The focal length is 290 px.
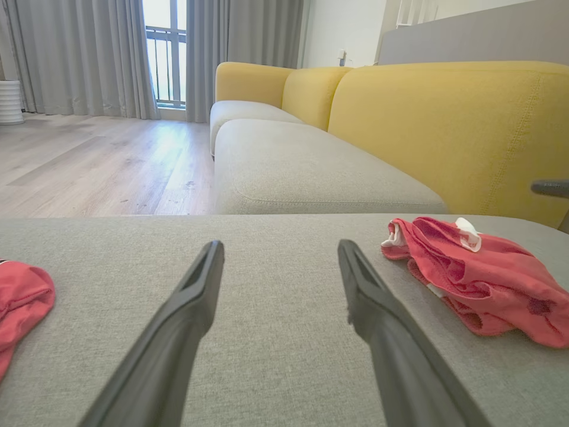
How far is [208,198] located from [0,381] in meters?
1.30

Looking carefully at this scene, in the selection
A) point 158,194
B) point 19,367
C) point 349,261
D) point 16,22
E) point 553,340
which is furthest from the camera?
point 16,22

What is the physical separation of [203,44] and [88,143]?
1.82 m

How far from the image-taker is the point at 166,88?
3.47 metres

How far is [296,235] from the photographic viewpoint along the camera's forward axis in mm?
370

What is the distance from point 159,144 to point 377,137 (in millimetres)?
1830

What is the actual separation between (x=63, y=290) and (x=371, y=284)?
0.27 meters

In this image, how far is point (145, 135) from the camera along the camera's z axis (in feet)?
8.50

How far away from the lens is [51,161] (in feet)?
5.52

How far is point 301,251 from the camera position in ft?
1.08

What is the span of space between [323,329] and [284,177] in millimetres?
483

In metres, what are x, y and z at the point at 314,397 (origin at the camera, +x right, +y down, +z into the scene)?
(0.019, 0.116, 0.177)

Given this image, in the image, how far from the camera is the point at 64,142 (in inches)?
82.97

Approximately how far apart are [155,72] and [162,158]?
198.2cm

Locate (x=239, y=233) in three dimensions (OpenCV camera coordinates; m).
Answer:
(-0.056, 0.026, 0.361)

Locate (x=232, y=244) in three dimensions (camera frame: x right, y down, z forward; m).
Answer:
(-0.060, 0.036, 0.332)

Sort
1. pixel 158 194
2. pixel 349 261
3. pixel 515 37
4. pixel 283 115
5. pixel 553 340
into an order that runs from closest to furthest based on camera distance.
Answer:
1. pixel 349 261
2. pixel 553 340
3. pixel 515 37
4. pixel 158 194
5. pixel 283 115

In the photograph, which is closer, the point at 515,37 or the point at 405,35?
the point at 515,37

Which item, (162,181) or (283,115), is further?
(283,115)

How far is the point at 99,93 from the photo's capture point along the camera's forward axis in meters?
3.19

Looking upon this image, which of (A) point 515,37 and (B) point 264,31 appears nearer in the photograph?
(A) point 515,37

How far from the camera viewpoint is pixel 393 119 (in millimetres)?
1057

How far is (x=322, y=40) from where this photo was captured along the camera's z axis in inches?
105.61
